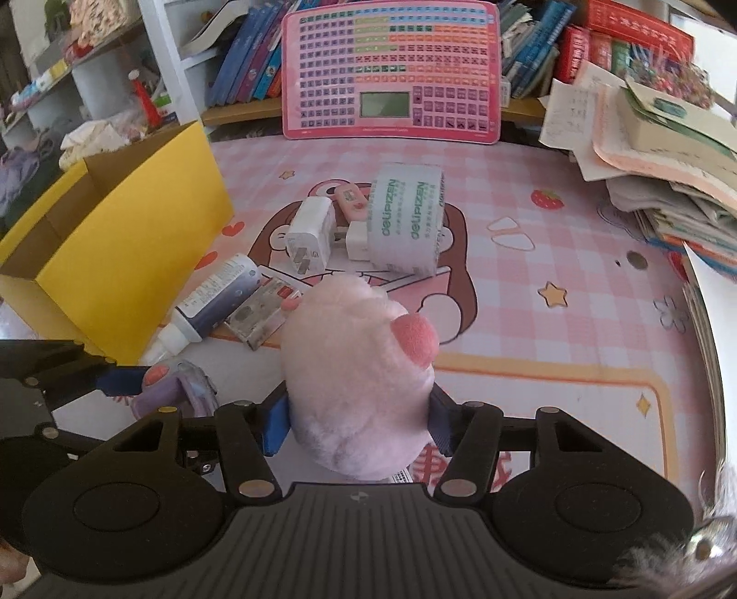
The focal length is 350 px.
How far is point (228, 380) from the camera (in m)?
0.228
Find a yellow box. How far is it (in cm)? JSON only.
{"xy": [96, 263], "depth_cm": 19.5}
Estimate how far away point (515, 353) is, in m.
0.214
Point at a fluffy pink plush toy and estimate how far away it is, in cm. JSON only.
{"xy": [357, 358], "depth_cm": 11.3}
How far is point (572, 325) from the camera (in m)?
0.220
